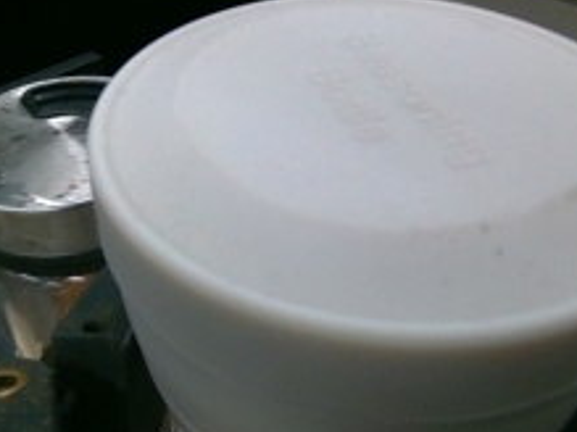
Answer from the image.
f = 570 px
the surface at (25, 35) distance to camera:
111.1 cm
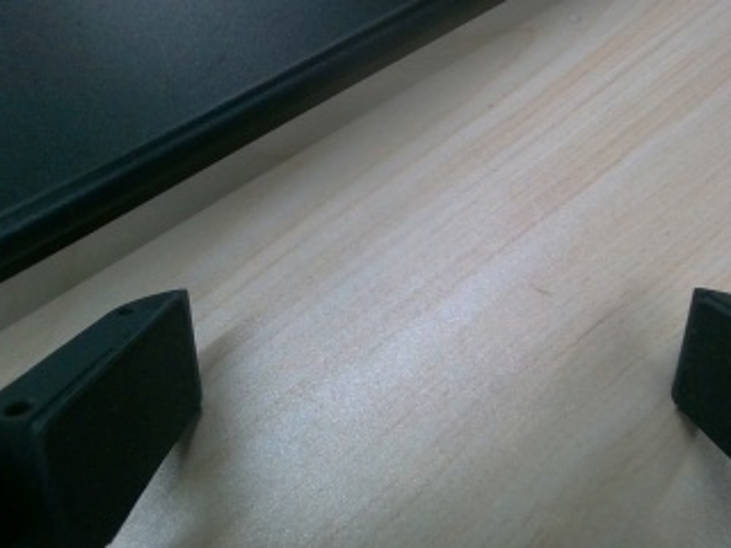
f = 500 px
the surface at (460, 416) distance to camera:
12.2 cm
